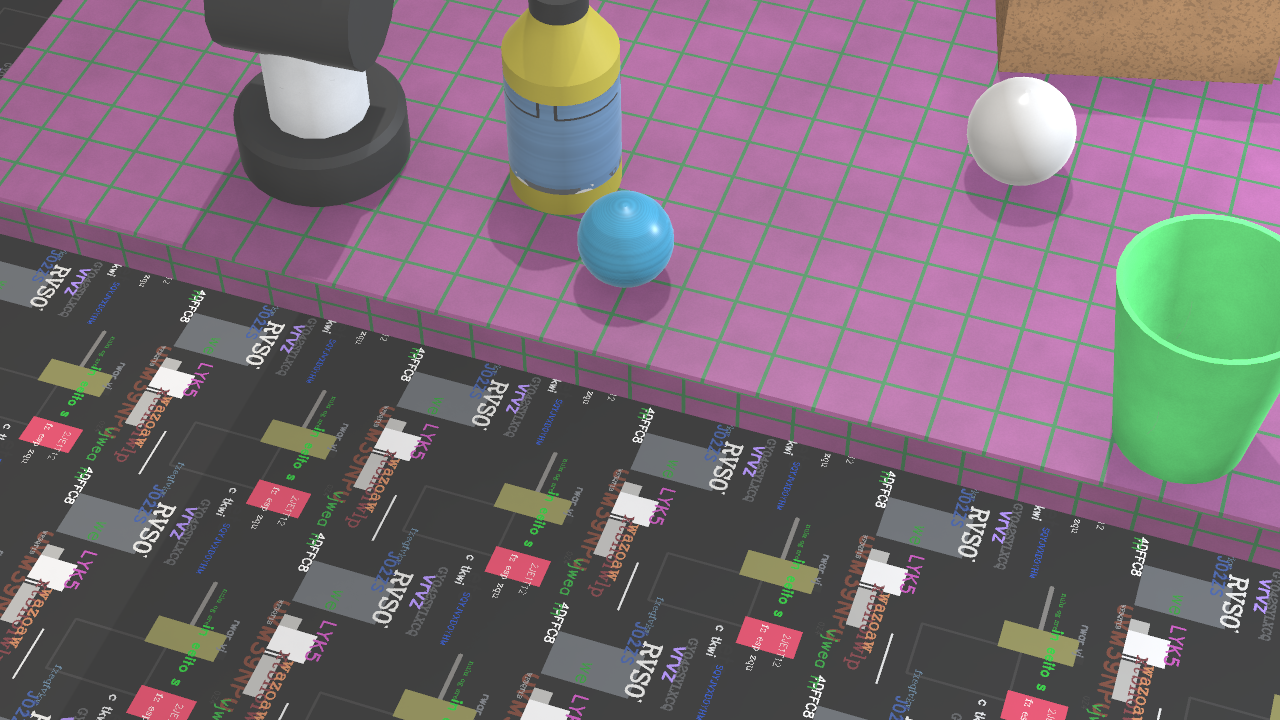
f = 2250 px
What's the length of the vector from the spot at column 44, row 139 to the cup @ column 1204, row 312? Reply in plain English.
Estimated: 619 mm.
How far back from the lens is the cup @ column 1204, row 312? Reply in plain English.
Its depth is about 1069 mm.
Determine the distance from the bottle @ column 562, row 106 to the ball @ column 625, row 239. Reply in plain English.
Straight line: 75 mm.
